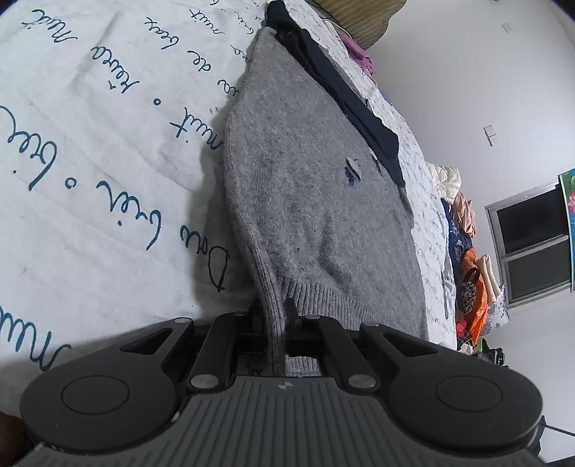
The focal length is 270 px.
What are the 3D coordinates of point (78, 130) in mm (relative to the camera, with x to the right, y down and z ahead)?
(-88, -47, 82)

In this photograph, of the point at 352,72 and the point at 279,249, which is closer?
the point at 279,249

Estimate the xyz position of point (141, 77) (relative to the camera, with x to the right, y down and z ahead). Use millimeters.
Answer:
(-78, -90, 112)

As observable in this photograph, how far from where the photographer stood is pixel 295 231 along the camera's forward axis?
0.17 meters

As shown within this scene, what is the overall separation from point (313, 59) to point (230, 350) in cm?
38.8

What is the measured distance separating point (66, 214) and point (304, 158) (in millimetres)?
176

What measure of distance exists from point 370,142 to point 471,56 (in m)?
2.16

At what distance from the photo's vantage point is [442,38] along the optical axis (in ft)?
4.69

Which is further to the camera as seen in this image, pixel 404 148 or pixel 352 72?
pixel 404 148

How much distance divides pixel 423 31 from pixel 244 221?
249.9cm

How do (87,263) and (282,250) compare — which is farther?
(282,250)

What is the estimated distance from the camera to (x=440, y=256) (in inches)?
27.45

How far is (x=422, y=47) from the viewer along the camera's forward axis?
5.110ft

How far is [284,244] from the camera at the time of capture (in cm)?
15.3

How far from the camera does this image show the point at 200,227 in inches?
5.04

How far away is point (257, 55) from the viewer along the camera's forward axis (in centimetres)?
20.9

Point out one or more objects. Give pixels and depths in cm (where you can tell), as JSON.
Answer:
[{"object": "orange bag", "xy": [474, 302], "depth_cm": 89.6}, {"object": "dark window", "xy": [531, 236]}, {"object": "dark navy collar", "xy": [360, 111], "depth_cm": 42.2}, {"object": "grey knit sweater", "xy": [308, 186], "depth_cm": 20.1}]

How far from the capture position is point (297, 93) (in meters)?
0.25
